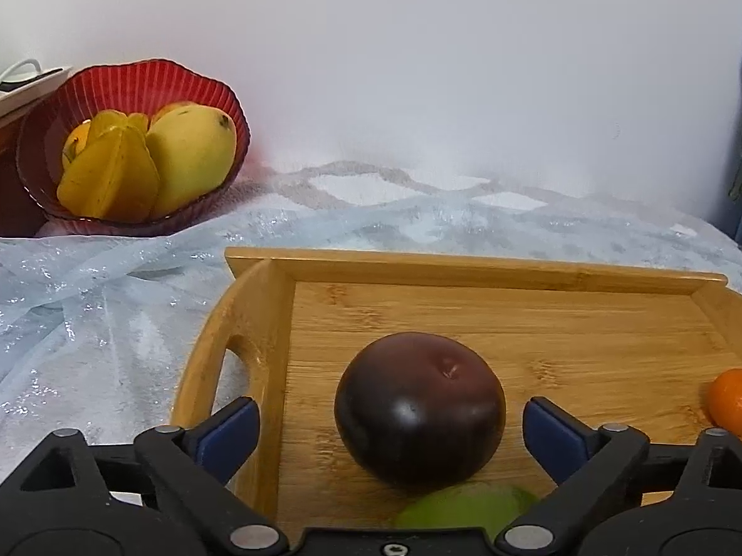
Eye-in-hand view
The direction the wooden tray near (617, 344) must move sideways to be horizontally centred in the image is left.
For the wooden tray near (617, 344) to get to the dark fruit near (419, 404), it must be dragged across the image to the left.
the depth move for the dark fruit near (419, 404) to reach the wooden tray near (617, 344), relative to the camera, is farther
